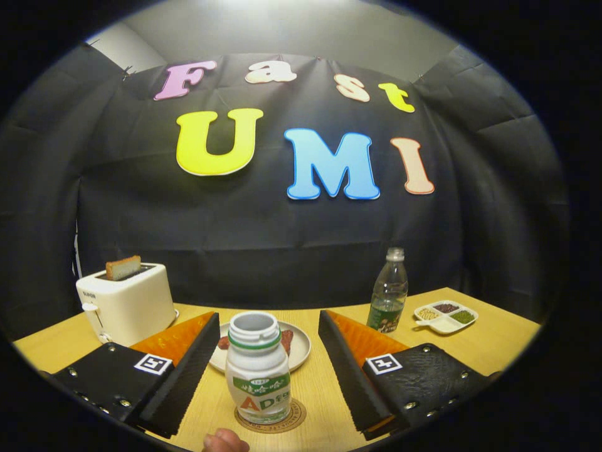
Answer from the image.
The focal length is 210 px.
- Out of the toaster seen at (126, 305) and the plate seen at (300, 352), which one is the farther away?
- the plate
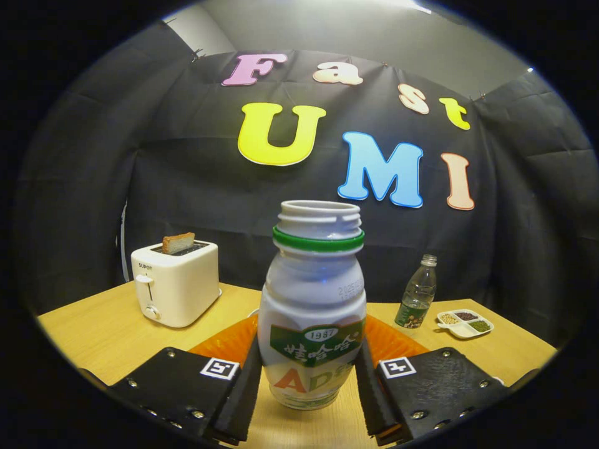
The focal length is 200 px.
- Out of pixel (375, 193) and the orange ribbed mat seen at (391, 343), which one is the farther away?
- pixel (375, 193)
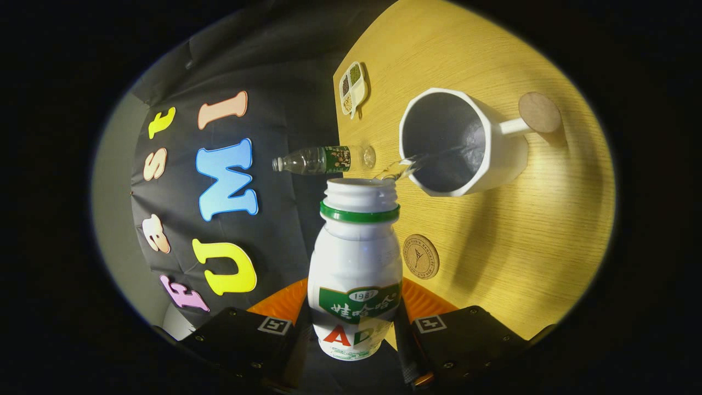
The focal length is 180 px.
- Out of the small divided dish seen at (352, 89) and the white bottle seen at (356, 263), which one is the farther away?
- the small divided dish
